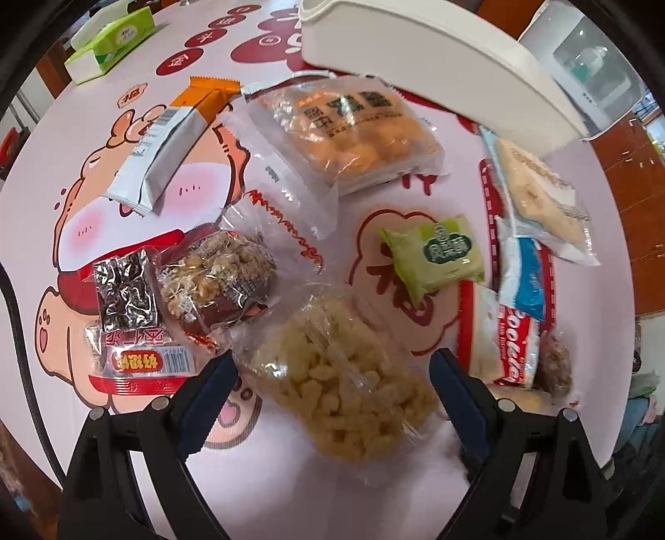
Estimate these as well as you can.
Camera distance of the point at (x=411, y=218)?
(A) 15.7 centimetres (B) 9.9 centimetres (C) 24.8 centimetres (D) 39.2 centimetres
A
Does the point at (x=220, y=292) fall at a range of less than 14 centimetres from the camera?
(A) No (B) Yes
B
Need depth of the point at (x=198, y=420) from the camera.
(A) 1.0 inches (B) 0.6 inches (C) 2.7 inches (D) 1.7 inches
C
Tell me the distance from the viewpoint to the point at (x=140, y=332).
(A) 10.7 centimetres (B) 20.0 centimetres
A
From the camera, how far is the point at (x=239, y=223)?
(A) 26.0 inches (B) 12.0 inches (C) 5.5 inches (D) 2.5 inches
C
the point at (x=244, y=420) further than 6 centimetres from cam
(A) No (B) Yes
B
